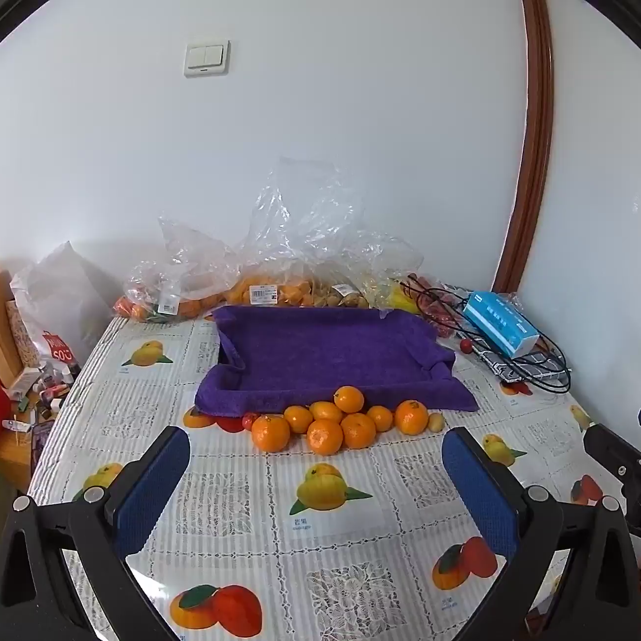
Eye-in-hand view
### The oranges are how far from the camera?
32.9 cm

### How far should the jaws open to grab one of the oranges?
4.0 cm

